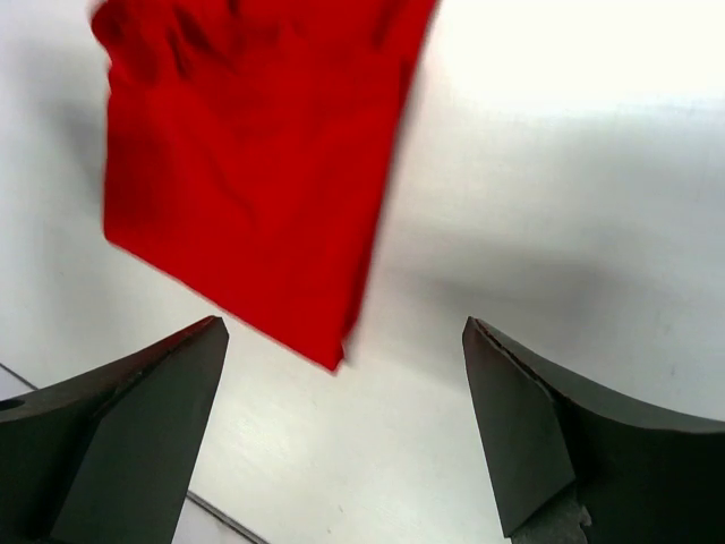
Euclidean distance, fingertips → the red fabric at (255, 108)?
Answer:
17.6cm
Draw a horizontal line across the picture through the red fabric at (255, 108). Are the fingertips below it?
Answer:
yes
